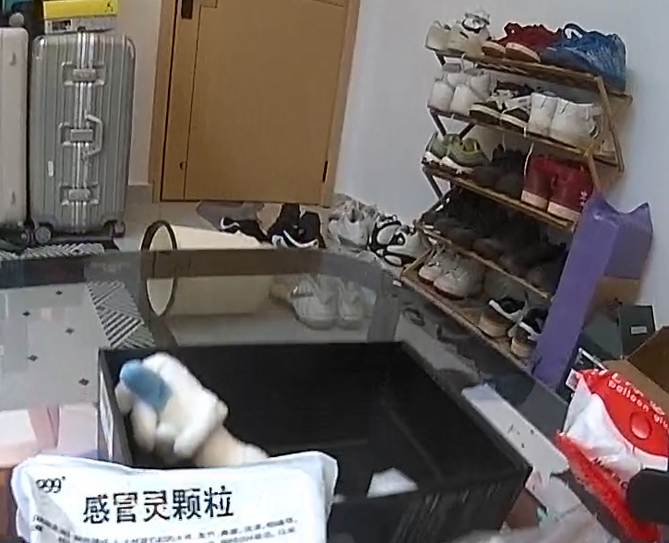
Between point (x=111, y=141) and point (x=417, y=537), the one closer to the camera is point (x=417, y=537).
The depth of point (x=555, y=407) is 0.48 m.
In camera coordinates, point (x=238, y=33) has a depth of 2.36 m.
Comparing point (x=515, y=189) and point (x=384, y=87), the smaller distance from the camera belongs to point (x=515, y=189).
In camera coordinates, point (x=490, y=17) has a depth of 1.95 m.
